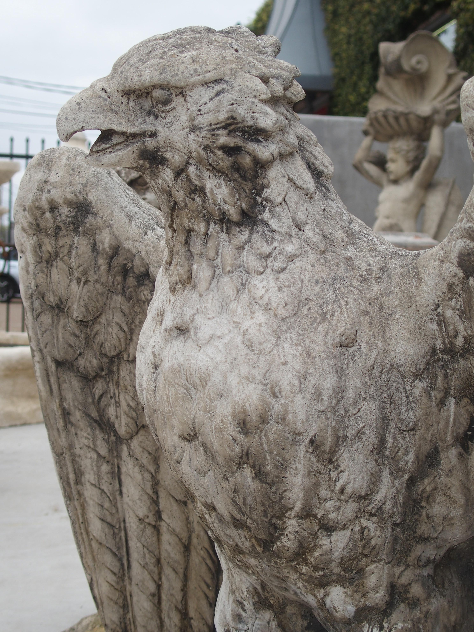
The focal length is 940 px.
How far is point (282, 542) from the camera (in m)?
1.718
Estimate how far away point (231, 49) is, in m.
1.701
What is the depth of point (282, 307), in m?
1.695
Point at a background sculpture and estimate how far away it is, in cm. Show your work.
Position in the image: (405, 132)
Opposite edges: (411, 231), (414, 33)
Apparent span = sqrt((414 - 411)^2 + (231 - 33)^2) = 198 px
Actual span: about 75.0 cm
Depth = focal length * actual span / apparent span = 940 * 75.0 / 198 = 356.1 cm
